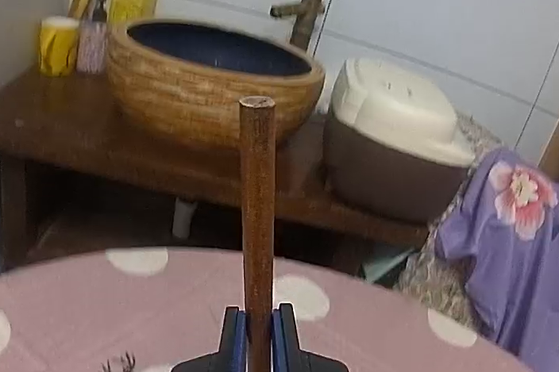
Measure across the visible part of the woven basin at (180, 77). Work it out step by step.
Actual size ≈ 34.2 cm
Opposite edges: (107, 66), (313, 107)
Size in pixels = sqrt((313 - 107)^2 + (107 - 66)^2) = 210 px
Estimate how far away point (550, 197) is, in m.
0.720
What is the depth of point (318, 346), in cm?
46.9
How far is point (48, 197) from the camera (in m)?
0.870
